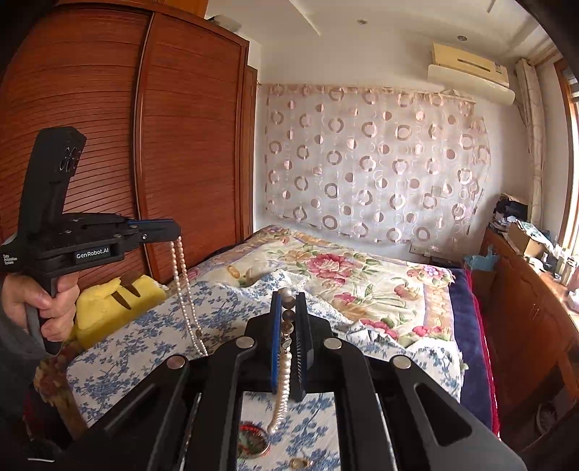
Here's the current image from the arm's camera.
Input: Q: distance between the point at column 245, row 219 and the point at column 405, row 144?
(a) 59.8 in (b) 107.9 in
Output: a
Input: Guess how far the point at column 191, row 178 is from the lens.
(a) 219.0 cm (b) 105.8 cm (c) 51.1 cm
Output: b
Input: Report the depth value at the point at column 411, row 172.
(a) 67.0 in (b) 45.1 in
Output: a
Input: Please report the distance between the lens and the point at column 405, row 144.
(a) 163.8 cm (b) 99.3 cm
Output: a
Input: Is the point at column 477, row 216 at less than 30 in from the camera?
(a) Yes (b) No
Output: b
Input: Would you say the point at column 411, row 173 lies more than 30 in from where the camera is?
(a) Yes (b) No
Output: a
